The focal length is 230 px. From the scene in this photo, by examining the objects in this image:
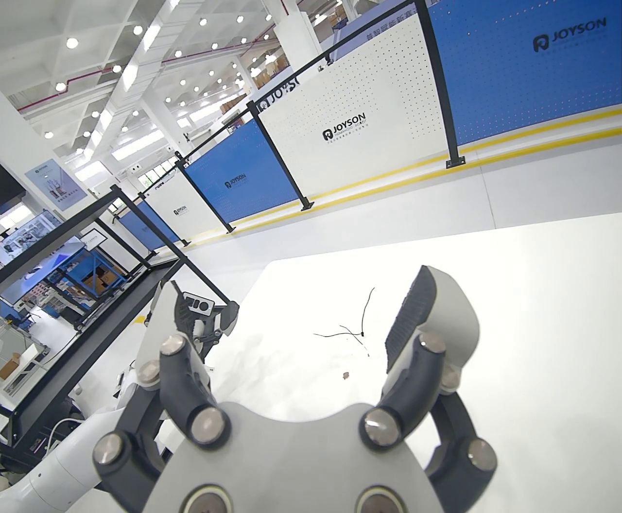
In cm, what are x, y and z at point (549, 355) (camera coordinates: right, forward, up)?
(31.9, 28.5, -13.5)

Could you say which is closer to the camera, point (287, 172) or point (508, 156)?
point (508, 156)

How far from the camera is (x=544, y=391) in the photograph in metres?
0.262

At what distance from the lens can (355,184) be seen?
91.76 inches

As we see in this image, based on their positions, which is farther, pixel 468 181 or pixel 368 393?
pixel 468 181

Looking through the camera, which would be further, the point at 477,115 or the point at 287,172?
the point at 287,172

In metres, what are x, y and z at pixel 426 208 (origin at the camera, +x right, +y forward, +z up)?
(0.849, 1.649, 0.304)

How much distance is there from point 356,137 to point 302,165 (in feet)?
1.898

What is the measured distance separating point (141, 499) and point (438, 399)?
86 mm

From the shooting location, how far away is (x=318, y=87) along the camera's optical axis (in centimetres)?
191.1

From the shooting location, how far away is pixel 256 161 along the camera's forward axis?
2.459 m

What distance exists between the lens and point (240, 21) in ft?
13.846

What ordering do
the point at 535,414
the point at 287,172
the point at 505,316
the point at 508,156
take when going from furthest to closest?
the point at 287,172, the point at 508,156, the point at 505,316, the point at 535,414

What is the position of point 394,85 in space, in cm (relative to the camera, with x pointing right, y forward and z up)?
(68.7, 177.3, 130.0)

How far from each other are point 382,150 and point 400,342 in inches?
90.05

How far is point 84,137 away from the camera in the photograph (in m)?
4.053

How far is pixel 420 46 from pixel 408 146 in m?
0.711

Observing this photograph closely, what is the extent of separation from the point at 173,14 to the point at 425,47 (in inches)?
138.76

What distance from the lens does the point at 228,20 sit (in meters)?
3.984

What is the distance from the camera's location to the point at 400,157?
2070 millimetres

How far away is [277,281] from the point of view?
74.3 centimetres

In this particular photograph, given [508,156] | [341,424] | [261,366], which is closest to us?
[341,424]

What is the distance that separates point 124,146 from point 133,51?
1.755 meters
